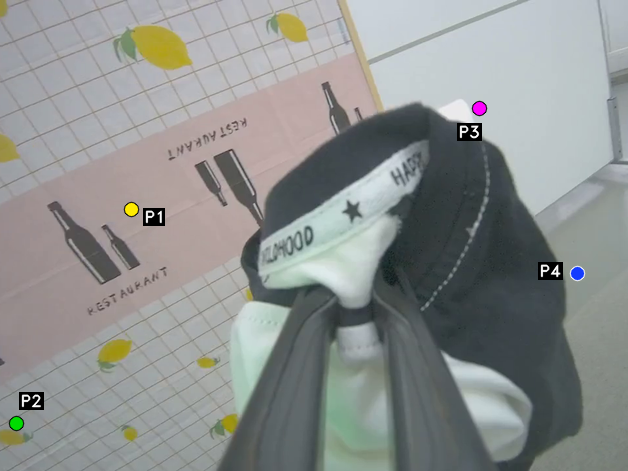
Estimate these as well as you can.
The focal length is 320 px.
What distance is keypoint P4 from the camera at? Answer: 1066 millimeters
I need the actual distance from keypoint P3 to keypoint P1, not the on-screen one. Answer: 1138 millimeters
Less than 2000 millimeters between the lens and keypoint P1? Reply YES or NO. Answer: YES
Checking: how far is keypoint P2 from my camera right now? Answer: 727 millimeters
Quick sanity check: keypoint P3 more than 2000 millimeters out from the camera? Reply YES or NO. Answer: NO
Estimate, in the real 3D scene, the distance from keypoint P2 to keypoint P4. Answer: 1655 millimeters
